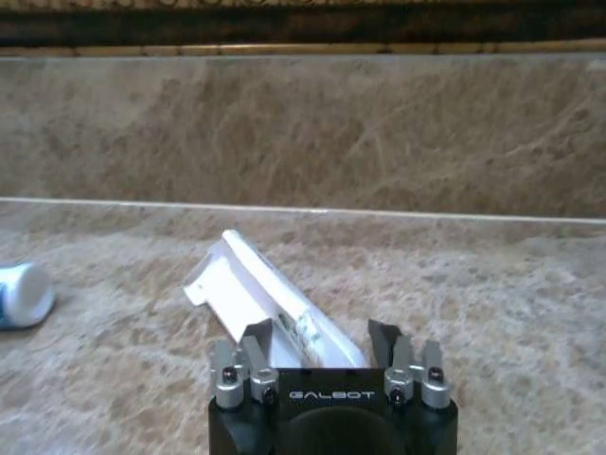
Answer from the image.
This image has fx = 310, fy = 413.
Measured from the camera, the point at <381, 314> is 24.6 centimeters away.
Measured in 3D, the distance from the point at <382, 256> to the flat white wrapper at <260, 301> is 12.3 centimeters.
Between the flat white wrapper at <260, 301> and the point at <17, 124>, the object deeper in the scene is the point at <17, 124>.
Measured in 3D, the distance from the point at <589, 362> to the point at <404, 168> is 17.8 centimeters.
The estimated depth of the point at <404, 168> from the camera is 30.6 centimeters.
